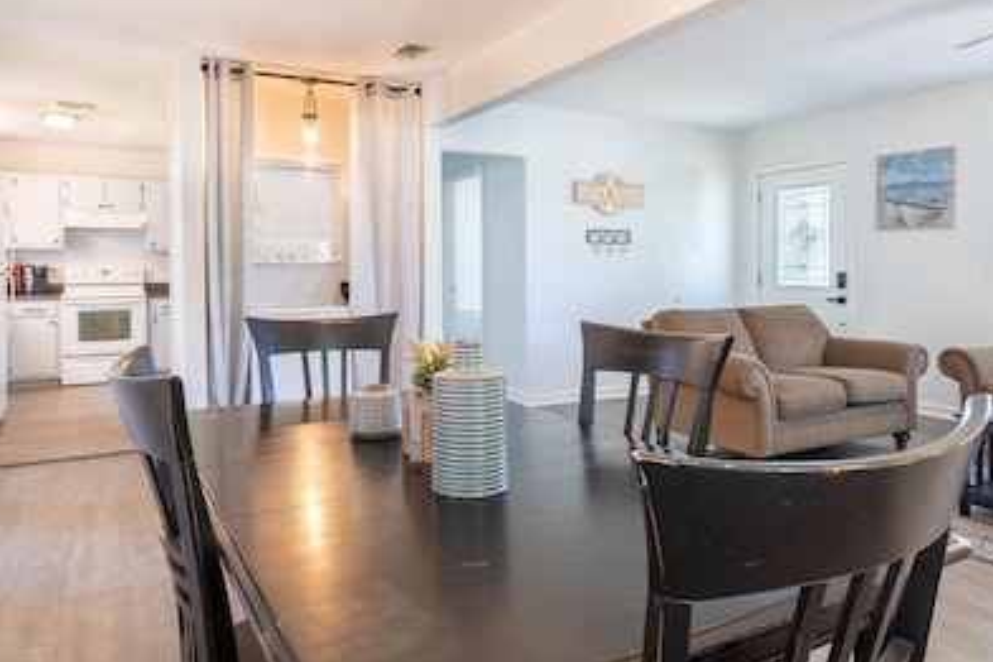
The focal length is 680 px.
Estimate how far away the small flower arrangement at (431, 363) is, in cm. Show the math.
Edges: (428, 341), (428, 393)
True size ≈ 11.5 cm
Size in pixels = 393 - 341 = 52 px
Distance = focal length * true size / size in pixels = 680 * 11.5 / 52 = 150.4 cm
